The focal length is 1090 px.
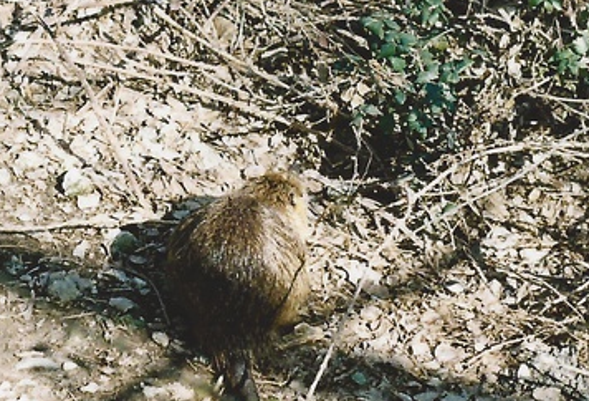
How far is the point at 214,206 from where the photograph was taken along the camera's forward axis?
3904 mm

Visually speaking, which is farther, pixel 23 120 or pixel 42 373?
pixel 23 120

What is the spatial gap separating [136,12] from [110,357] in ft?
6.30

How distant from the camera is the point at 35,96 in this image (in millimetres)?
4632

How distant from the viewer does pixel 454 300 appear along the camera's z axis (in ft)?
14.2

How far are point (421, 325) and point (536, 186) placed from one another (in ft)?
3.29

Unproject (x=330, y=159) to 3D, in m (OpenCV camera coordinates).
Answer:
(0.16, -0.18, 4.83)

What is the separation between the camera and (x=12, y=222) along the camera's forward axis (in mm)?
4097

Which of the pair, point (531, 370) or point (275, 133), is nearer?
point (531, 370)

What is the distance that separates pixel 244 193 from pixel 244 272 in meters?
0.45

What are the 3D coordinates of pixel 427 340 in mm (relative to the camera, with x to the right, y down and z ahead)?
(505, 530, 4157)

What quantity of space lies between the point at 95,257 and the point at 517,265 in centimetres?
172

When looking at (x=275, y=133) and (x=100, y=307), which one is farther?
(x=275, y=133)

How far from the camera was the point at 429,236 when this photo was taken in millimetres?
4519

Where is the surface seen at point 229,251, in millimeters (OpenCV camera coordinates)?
(-223, 172, 3712)

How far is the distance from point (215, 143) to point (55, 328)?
1.29 meters

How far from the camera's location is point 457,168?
451cm

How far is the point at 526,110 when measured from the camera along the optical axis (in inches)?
197

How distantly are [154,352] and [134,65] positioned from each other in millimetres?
1536

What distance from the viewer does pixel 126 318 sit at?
389 cm

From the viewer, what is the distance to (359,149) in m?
4.74
